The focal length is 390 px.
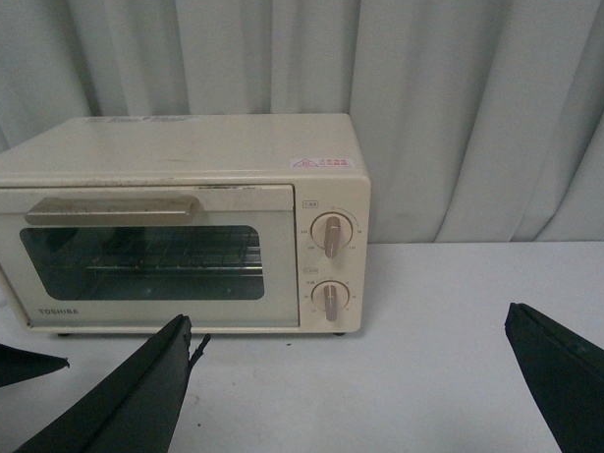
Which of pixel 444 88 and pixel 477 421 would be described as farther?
pixel 444 88

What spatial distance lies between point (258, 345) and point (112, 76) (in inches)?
14.80

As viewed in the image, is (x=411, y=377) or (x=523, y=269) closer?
(x=411, y=377)

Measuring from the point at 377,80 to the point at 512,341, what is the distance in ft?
1.346

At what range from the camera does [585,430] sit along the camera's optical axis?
76mm

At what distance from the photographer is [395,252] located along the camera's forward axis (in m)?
0.588

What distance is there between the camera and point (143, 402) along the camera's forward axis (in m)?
0.076

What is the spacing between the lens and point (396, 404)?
1.199 feet

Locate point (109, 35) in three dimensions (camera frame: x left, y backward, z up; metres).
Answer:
(0.227, -0.460, 0.225)

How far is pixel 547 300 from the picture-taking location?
0.494 metres

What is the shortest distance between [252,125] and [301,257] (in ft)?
0.598

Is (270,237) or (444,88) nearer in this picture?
(270,237)

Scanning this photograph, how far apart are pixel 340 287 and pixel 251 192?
0.129 meters

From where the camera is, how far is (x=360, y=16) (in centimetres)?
41.7

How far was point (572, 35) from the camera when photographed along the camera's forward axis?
41.5 cm

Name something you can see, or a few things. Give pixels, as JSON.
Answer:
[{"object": "oven", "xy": [184, 225]}]

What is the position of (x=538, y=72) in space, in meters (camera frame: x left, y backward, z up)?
(-0.267, -0.439, 0.174)

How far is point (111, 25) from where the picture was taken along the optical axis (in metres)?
0.428
